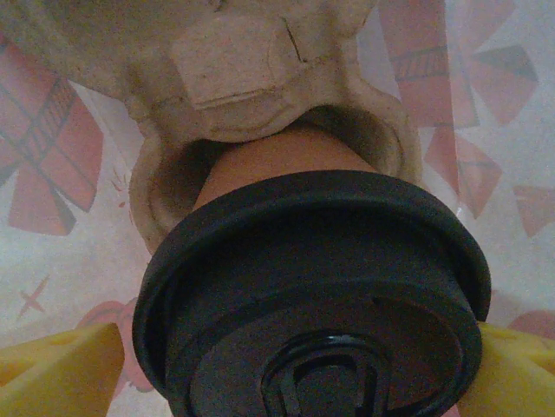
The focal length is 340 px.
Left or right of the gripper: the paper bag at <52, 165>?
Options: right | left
left
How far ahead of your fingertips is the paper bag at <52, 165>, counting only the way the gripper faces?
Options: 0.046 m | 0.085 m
0.085 m
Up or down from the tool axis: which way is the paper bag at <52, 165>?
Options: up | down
up
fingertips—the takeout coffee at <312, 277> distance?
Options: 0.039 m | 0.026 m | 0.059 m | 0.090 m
0.039 m
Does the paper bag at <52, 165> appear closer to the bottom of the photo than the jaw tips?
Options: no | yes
no
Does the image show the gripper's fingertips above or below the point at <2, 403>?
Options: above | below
above
